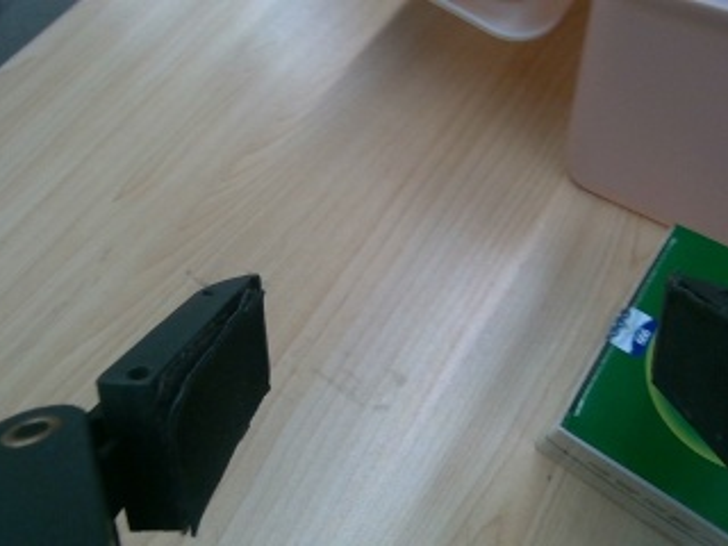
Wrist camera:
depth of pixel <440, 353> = 248 mm
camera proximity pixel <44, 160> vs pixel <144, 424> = pixel <144, 424>
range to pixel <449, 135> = 303 mm
